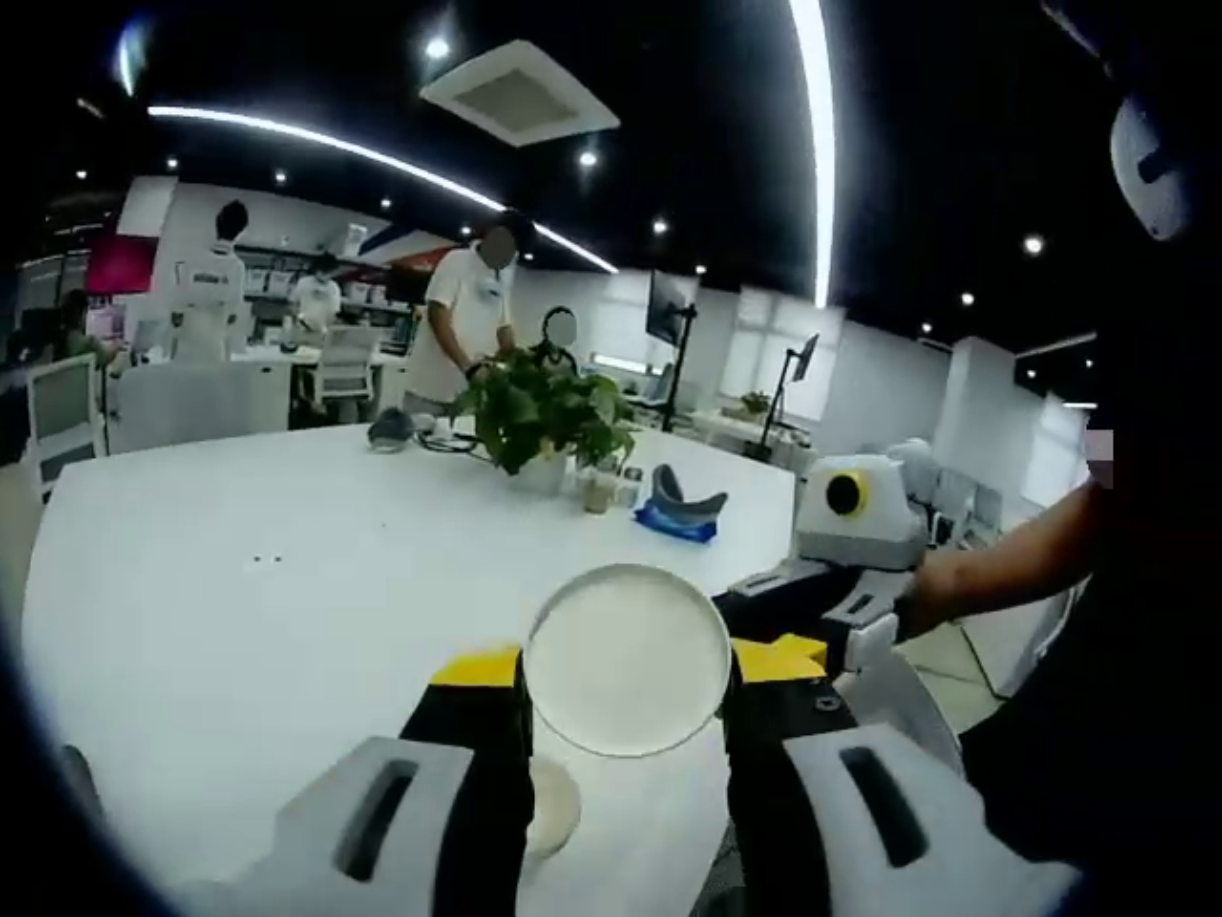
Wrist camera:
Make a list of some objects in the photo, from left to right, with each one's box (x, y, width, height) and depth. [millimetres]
- white office chair: [313, 327, 67, 95]; 2441 mm
- gray curved object: [367, 407, 47, 44]; 890 mm
- black monitor: [386, 266, 46, 40]; 3391 mm
- green potted plant: [451, 350, 183, 141]; 740 mm
- white round lid: [523, 564, 208, 193]; 88 mm
- small glass jar: [582, 468, 35, 46]; 858 mm
- blue wipes packet: [634, 497, 84, 47]; 842 mm
- black monitor: [647, 271, 40, 75]; 2151 mm
- gray curved object: [653, 464, 74, 61]; 821 mm
- green potted plant: [741, 392, 30, 28]; 4274 mm

